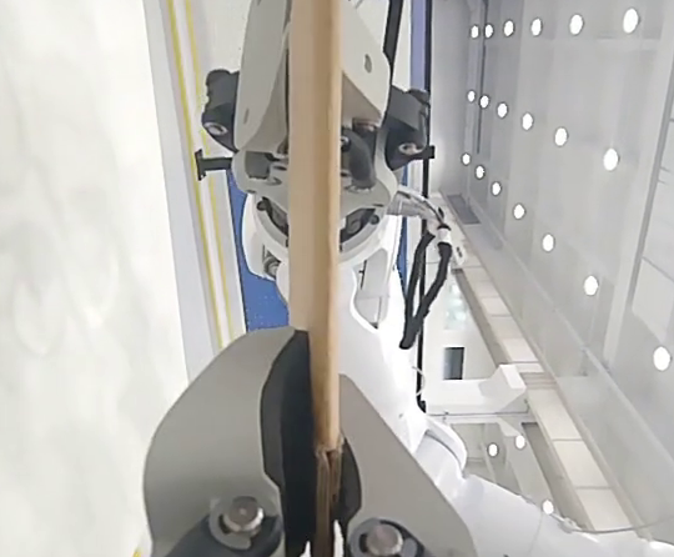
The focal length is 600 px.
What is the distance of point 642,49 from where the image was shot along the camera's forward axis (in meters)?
5.906

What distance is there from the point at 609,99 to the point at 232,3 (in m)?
4.776

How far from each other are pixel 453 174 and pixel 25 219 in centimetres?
796.9

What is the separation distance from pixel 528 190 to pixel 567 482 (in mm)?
3592

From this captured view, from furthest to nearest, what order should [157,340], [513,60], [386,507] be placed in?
[513,60], [157,340], [386,507]

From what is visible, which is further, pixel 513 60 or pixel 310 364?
pixel 513 60

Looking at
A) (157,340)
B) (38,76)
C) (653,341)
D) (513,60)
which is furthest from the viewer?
(513,60)

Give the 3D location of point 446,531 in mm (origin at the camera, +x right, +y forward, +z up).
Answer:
(17, 88, -39)

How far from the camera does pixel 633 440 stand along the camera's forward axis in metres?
5.613

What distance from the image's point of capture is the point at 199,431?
4.03 inches

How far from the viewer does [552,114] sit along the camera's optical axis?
7308 millimetres

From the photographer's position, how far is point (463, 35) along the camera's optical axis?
763.7 centimetres

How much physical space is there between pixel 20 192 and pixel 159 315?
0.921 feet

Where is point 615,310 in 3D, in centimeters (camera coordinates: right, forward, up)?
(279.9, 605.5, -31.6)

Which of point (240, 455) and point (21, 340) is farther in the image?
point (21, 340)

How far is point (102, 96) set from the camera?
501 mm

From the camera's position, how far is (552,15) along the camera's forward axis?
729.0cm

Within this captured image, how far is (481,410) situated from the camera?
6569 millimetres

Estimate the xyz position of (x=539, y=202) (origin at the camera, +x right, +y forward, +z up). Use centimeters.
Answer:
(244.4, 749.4, 89.3)

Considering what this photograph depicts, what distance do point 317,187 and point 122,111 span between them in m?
0.482

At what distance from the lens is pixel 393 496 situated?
9.5 cm

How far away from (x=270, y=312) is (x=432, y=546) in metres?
3.354

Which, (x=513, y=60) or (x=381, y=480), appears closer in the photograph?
(x=381, y=480)
